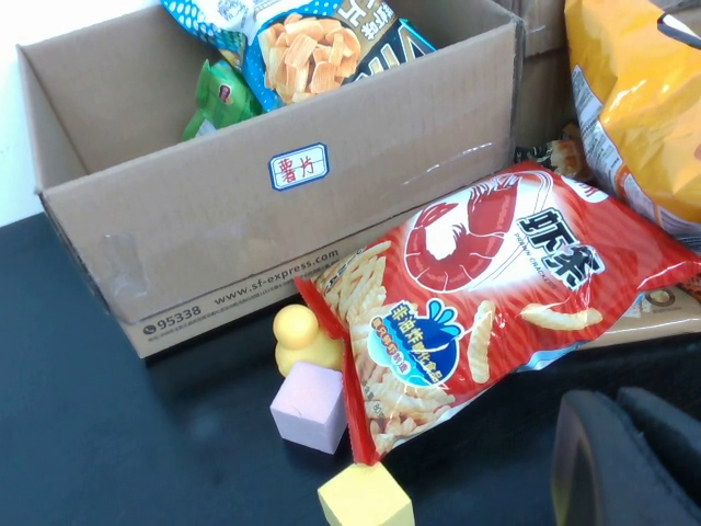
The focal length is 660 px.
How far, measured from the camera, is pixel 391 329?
374 millimetres

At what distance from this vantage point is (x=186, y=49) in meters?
0.57

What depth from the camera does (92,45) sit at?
54.1 centimetres

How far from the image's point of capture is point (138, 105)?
0.59 metres

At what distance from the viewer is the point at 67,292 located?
1.795 ft

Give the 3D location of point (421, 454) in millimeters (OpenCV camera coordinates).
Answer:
(46, 109, 397)

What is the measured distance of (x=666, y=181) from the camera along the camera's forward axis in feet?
1.12

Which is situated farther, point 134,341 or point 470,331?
point 134,341

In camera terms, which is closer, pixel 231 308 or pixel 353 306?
pixel 353 306

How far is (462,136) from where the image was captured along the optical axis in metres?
0.46

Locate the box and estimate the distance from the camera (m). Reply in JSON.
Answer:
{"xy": [197, 231], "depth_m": 0.415}

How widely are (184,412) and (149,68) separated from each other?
30.3cm

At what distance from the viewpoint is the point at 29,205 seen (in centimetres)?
62.7

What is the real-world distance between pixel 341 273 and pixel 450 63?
15.0 centimetres

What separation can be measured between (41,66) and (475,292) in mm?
400

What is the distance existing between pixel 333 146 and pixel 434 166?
0.09m

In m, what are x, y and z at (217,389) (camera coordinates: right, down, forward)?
(-0.086, 0.080, 0.452)
